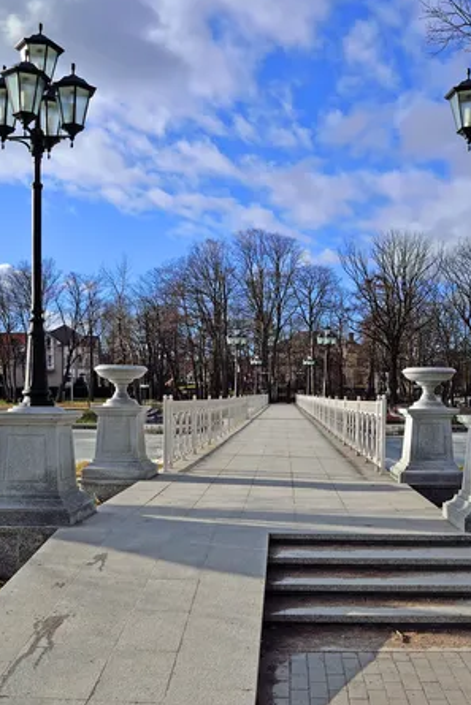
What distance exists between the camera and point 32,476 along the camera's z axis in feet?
20.9

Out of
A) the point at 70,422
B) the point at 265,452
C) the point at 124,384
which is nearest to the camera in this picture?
the point at 70,422

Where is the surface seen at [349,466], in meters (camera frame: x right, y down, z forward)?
(1.90, 1.90, 11.13)

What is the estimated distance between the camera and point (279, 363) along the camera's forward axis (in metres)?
70.0

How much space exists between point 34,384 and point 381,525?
361 cm

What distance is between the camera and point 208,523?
6.44 meters

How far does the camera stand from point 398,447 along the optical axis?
2126 centimetres

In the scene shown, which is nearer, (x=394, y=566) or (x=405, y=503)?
(x=394, y=566)

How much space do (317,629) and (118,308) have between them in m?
53.6

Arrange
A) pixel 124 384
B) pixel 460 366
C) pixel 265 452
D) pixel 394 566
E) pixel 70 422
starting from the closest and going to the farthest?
pixel 394 566
pixel 70 422
pixel 124 384
pixel 265 452
pixel 460 366

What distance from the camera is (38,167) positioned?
7.12 metres

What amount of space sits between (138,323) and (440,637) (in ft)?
184

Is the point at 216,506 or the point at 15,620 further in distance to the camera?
the point at 216,506

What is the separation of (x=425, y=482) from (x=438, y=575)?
344cm

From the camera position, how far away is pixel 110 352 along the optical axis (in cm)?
5905

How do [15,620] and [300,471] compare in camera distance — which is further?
[300,471]

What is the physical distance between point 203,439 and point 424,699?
34.2ft

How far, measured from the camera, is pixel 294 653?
4.41m

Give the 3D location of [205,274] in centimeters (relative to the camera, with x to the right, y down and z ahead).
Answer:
(-257, -669, 5786)

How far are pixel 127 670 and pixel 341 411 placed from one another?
12948 millimetres

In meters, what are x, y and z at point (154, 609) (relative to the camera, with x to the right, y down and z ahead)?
(-0.54, 1.73, 4.59)

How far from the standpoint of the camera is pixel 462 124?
23.8 feet

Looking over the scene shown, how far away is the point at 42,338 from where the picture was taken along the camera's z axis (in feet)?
22.8
